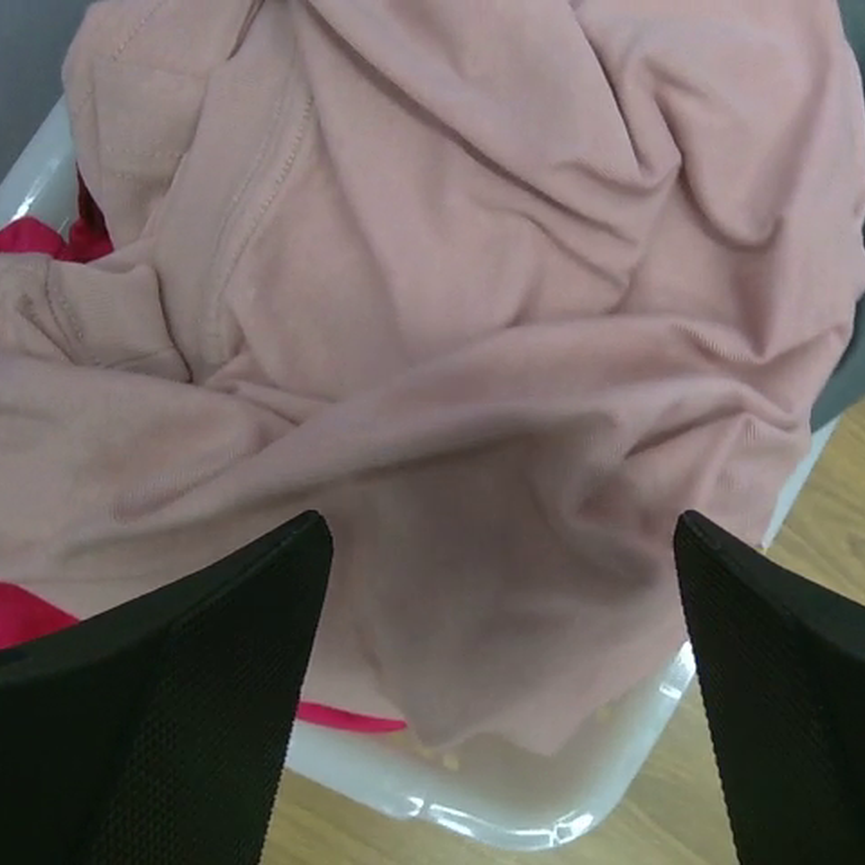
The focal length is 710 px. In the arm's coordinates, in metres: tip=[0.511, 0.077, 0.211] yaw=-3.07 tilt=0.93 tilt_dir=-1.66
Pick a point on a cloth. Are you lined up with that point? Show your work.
Cloth: at (483, 283)
Spot straight below the gripper: (490, 526)
Error right in the picture ≈ 0.000 m
Error up in the picture ≈ 0.056 m
Picture right, in the arm's axes = (cos(yaw), sin(yaw)) = (cos(-3.07), sin(-3.07)) = (-0.997, -0.072)
Picture up, in the arm's axes = (-sin(yaw), cos(yaw)) = (0.072, -0.997)
Move = error right × picture right + error up × picture up = 0.000 × (-0.997, -0.072) + 0.056 × (0.072, -0.997) = (0.004, -0.056) m
Goal = tip + move = (0.511, 0.077) + (0.004, -0.056) = (0.515, 0.021) m
Length of the move = √(0.004² + (-0.056)²) = 0.056 m
Lined up (within 0.02 m)? 0.056 ≥ 0.02, so no
